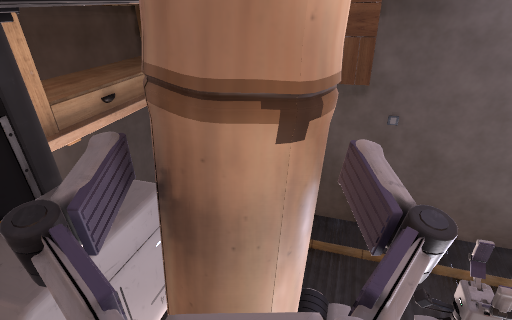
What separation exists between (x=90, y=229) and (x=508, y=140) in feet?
10.069

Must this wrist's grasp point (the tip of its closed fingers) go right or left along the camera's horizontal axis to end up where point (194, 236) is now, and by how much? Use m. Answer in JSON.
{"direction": "left", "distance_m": 0.017}

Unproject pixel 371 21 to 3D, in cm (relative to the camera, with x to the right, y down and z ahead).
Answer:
(73.9, -88.7, 190.3)

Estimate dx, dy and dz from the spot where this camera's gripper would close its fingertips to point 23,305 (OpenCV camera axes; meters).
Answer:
(-0.225, 0.146, 0.160)

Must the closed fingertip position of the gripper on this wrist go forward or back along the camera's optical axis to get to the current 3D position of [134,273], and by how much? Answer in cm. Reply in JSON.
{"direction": "forward", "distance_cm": 30.5}

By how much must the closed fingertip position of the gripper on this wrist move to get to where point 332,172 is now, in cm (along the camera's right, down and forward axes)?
(77.4, 12.6, 284.5)

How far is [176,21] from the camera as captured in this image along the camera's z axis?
0.088 meters

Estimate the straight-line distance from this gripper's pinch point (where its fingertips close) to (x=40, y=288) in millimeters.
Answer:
314

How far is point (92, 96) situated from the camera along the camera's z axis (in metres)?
1.548

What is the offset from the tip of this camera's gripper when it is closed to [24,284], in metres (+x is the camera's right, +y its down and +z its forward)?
(-0.241, 0.135, 0.182)

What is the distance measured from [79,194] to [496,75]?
2860 millimetres

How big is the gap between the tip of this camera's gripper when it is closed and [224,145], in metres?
0.037

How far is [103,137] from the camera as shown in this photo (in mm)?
118

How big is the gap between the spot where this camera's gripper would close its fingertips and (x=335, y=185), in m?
3.026

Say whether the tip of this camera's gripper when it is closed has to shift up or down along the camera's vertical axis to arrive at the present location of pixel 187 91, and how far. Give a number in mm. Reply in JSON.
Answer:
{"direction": "up", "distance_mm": 21}

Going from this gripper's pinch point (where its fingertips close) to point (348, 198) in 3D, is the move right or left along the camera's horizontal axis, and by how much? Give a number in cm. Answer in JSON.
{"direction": "right", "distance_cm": 4.8}

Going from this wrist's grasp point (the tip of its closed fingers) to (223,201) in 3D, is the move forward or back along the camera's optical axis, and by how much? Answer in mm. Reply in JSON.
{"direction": "back", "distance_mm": 27}

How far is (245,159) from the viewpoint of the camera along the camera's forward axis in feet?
0.334

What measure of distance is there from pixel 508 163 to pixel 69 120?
3.145 m

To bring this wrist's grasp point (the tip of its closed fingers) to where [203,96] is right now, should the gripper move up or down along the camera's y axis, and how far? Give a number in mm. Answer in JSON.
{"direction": "up", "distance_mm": 19}
